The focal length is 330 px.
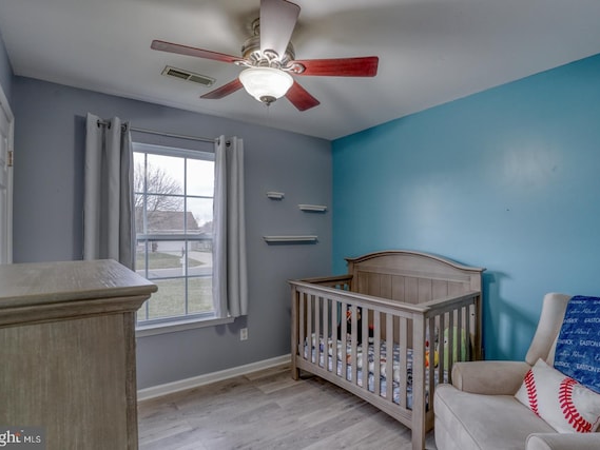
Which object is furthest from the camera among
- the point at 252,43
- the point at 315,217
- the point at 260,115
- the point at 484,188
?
the point at 315,217

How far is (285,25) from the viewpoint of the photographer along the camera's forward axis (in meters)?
1.42

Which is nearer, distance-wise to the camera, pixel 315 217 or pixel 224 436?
pixel 224 436

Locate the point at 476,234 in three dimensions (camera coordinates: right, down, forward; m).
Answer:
(1.34, 0.07, 2.51)

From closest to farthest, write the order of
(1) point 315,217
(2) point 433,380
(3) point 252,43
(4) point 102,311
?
(4) point 102,311 < (3) point 252,43 < (2) point 433,380 < (1) point 315,217

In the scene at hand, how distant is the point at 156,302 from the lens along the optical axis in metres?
2.83

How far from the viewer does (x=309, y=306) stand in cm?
288

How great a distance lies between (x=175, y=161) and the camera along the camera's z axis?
2.93 m

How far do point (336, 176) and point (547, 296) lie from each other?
2326 millimetres

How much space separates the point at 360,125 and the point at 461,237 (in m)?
1.45

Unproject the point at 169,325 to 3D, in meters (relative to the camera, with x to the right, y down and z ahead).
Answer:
(-1.07, 0.83, 2.79)

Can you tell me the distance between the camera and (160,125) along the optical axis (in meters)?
2.81

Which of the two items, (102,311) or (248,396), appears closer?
(102,311)

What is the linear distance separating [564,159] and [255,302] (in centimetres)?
267

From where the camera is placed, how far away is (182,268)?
9.71ft

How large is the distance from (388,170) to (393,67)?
3.88ft

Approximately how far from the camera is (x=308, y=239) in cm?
358

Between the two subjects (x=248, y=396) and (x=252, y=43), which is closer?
(x=252, y=43)

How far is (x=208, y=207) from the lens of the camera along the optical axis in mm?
3094

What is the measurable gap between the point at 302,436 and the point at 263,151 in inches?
95.9

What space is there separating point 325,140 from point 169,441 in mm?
3069

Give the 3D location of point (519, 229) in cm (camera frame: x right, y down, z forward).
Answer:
(151, 3, 225)

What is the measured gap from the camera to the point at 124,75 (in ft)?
7.53
